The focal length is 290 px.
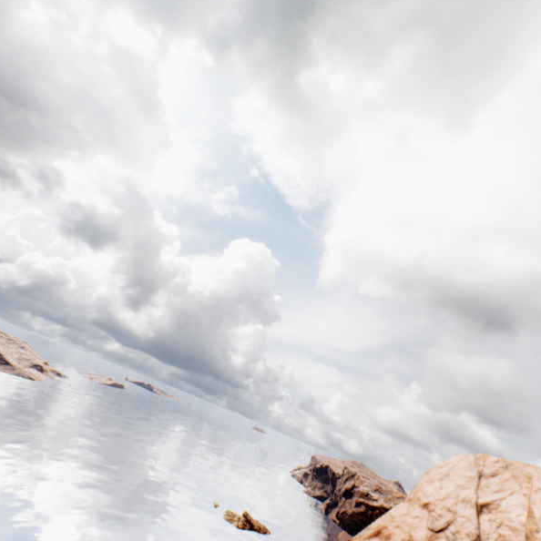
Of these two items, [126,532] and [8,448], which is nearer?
[126,532]

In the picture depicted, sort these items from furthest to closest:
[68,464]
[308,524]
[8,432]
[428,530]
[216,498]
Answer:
[308,524], [216,498], [8,432], [68,464], [428,530]

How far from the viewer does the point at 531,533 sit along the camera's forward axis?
25.2 metres

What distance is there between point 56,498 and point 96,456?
2392 centimetres

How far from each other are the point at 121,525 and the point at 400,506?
1617 inches

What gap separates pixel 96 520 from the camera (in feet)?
135

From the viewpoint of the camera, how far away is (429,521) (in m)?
35.5

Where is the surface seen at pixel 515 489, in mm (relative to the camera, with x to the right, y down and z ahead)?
(26712, 24063, 31481)

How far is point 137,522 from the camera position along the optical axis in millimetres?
45038

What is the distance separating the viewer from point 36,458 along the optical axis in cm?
5227

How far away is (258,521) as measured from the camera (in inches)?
2444

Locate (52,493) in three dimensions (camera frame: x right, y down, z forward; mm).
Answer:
(-33712, 34439, 43515)

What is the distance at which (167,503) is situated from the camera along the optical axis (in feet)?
182

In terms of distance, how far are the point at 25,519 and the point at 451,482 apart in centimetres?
5480

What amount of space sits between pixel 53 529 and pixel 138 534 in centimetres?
1199

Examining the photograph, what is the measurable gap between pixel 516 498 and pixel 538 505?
224 inches

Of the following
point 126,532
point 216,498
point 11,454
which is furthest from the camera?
point 216,498

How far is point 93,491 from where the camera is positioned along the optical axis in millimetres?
48809

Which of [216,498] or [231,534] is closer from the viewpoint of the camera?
[231,534]

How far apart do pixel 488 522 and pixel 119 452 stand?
77.5 metres

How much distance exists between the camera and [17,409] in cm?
7386

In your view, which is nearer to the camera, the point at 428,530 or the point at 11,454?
the point at 428,530

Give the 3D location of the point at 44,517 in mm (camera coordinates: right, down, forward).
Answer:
(-30086, 32885, 37319)
